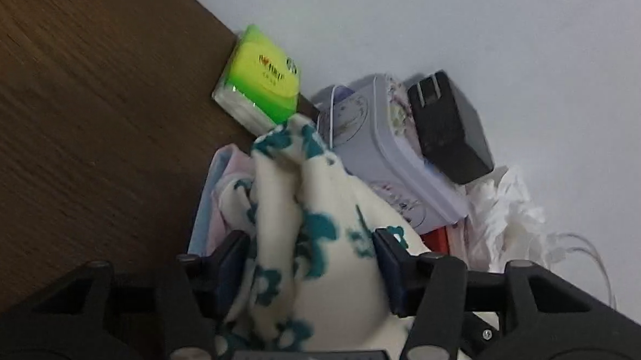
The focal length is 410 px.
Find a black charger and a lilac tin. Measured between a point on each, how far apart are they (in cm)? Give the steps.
Black charger: at (448, 125), depth ≈ 23.7 cm
Lilac tin: at (383, 142), depth ≈ 22.8 cm
Difference in the image plane ≈ 4.3 cm
Depth difference = 23.7 - 22.8 = 0.9 cm
Straight-line distance = √(difference in the image plane² + depth difference²) = √(4.3² + 0.9²) = 4.4 cm
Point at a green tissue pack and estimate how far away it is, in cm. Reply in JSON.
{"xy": [264, 78], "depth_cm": 22.2}
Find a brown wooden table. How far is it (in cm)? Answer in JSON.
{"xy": [13, 78], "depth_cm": 12.0}
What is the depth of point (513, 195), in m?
0.280
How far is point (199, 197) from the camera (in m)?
0.169
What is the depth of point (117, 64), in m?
0.162
